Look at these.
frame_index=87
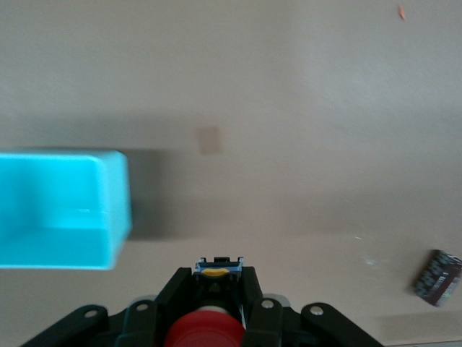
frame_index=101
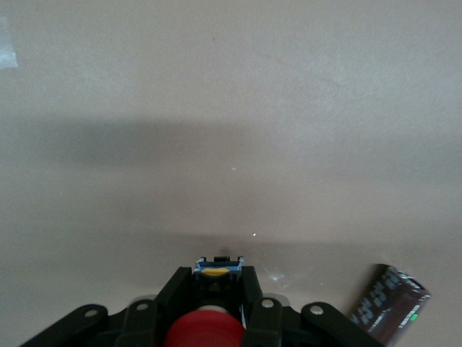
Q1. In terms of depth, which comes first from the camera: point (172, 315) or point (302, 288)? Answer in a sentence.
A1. That's point (172, 315).

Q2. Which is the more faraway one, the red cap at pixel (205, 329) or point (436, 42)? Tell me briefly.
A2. Point (436, 42), I'd say.

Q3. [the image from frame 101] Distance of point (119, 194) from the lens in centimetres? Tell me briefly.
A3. Maybe 19.7 cm.

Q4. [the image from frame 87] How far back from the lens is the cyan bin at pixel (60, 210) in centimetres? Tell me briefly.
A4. Somewhere near 31.9 cm.

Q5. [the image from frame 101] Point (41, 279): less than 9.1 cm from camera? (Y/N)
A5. N

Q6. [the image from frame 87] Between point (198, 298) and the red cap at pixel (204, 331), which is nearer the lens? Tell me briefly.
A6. Looks like the red cap at pixel (204, 331).

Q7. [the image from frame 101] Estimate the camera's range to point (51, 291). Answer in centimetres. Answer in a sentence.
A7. Point (51, 291) sits about 21.4 cm away.

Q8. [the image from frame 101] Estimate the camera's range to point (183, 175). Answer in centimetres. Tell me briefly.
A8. 19.4 cm, roughly.

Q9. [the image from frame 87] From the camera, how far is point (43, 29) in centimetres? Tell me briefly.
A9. 27.1 cm.

